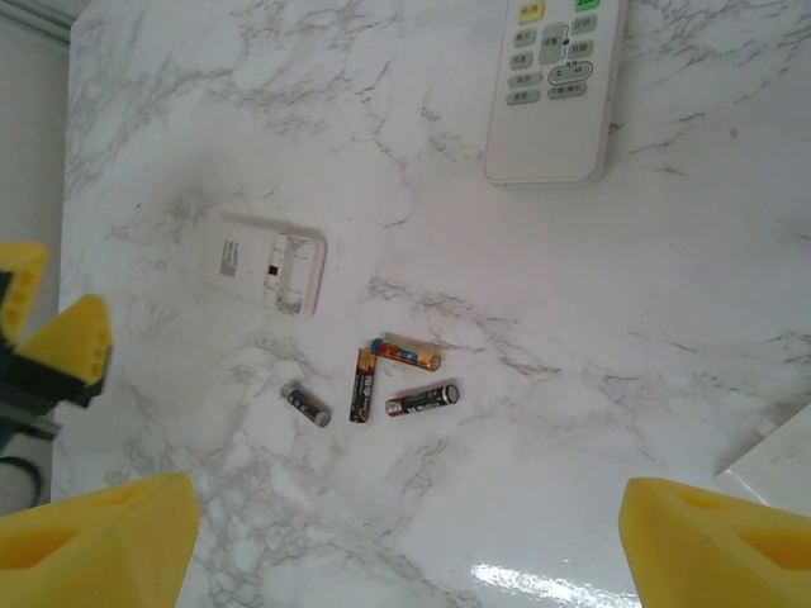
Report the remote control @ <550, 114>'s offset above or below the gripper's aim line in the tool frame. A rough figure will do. 2 inches up
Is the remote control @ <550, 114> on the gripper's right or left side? right
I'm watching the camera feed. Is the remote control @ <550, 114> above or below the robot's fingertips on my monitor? above
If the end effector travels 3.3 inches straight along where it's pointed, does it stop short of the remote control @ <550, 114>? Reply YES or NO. YES
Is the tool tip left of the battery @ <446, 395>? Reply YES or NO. YES
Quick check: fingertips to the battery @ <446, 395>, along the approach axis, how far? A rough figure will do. about 5 inches
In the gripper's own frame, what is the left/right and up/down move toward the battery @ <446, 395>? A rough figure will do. 1 inch right, then 3 inches down
